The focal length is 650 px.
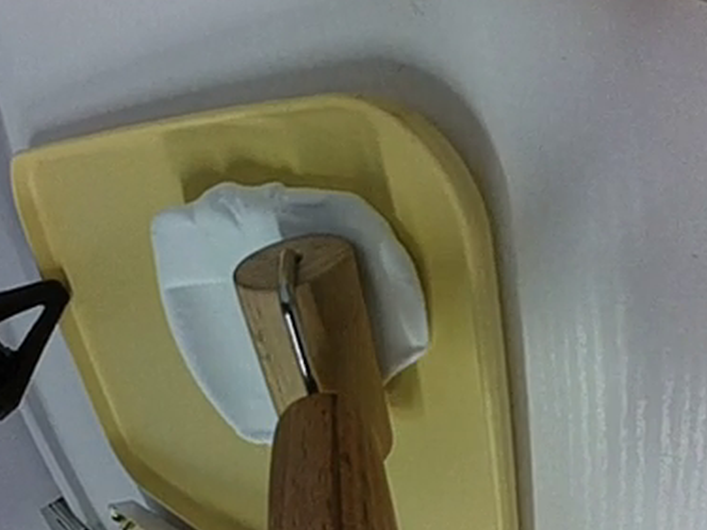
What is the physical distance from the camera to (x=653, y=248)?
0.12m

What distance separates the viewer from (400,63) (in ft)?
0.47

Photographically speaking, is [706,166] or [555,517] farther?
[555,517]

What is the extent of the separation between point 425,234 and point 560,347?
4.2cm

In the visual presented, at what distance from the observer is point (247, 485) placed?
0.29 metres

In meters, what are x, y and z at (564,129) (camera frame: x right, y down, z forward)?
(0.041, -0.027, 0.120)

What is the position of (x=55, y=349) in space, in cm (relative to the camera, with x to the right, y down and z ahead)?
(-22.4, 5.9, 45.1)

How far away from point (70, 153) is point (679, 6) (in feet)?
0.87

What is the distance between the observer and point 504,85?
0.13m

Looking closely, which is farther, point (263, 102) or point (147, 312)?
point (147, 312)

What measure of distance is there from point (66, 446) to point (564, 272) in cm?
58.2

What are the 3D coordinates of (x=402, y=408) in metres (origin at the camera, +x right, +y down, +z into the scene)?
(0.014, 0.042, 0.186)

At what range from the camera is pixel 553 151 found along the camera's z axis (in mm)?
124

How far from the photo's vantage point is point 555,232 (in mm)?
131

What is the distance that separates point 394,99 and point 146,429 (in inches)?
11.40

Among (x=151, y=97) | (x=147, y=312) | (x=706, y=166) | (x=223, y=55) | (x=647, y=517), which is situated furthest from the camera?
(x=147, y=312)

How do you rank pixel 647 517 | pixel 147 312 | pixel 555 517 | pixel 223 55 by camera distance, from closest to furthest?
pixel 647 517 < pixel 555 517 < pixel 223 55 < pixel 147 312

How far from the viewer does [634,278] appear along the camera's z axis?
0.12 m

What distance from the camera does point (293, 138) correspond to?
0.573ft

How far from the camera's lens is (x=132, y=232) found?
0.878 feet

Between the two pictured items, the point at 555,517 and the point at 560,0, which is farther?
the point at 555,517

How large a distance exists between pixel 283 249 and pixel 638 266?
0.274 feet

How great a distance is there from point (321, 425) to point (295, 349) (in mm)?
23
